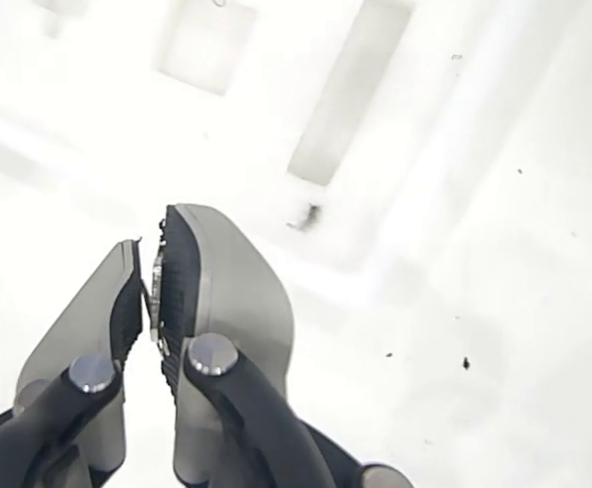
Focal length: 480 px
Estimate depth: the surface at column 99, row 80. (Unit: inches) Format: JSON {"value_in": 10.5}
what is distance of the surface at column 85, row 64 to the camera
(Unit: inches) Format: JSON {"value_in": 10.4}
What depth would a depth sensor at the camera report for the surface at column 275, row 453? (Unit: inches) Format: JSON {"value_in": 2.9}
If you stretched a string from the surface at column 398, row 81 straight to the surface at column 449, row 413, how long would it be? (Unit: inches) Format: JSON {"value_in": 8.2}
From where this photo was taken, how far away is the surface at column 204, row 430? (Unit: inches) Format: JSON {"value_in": 3.2}
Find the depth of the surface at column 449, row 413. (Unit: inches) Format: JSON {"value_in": 13.0}
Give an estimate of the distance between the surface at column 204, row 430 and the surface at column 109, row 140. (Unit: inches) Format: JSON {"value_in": 9.2}
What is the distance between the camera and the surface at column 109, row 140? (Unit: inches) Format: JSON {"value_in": 10.7}
